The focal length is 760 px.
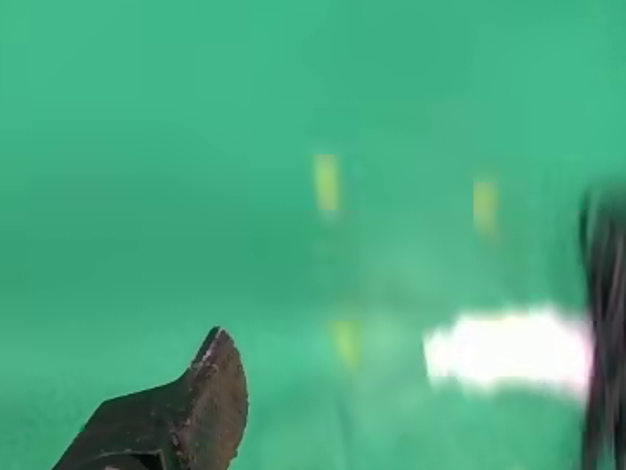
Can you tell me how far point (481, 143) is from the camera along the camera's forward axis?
1.081 feet

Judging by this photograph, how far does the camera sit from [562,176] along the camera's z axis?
0.33 meters

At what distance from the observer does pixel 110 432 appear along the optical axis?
115 millimetres

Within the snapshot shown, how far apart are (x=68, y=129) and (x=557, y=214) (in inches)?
7.99

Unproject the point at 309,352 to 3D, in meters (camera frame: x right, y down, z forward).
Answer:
(-0.001, 0.046, 0.293)

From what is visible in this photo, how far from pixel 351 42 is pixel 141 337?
0.15 m

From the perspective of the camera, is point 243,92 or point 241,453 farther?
point 243,92

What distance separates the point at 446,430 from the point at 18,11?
0.796ft

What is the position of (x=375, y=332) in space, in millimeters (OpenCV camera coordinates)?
(25, 38, 297)

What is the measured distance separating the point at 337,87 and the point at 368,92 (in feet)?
0.04

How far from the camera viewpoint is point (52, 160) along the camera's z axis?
0.32 metres

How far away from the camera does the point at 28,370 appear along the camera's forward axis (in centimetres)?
28.8

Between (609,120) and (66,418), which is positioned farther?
(609,120)

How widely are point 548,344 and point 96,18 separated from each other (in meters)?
0.23

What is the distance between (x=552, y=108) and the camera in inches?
13.30

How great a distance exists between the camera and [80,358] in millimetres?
290

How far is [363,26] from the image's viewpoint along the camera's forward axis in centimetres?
34.7

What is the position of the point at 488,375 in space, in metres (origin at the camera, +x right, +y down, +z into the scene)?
(0.070, 0.056, 0.293)

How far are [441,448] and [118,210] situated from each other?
6.11 inches

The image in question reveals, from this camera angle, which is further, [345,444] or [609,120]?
[609,120]

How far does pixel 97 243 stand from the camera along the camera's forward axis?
0.30 metres
